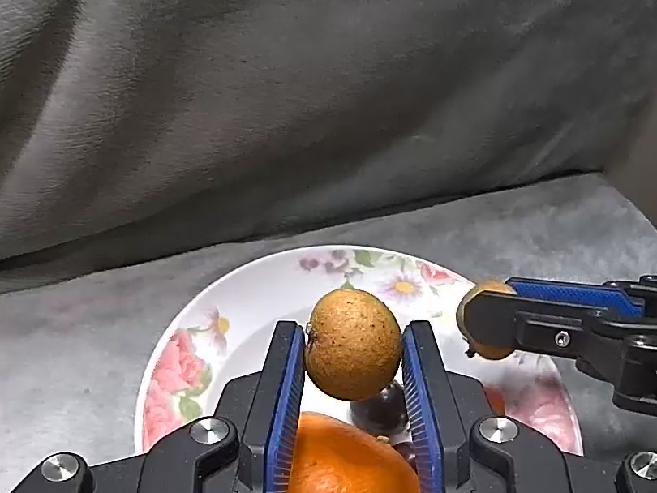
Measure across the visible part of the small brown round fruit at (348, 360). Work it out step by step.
Real span ~ 2.9 cm
Endpoints: (338, 398), (368, 293)
Span in pixels = sqrt((368 - 338)**2 + (398 - 293)**2) = 109 px
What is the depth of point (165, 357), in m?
0.176
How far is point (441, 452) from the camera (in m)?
0.075
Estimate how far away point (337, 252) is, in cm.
23.6
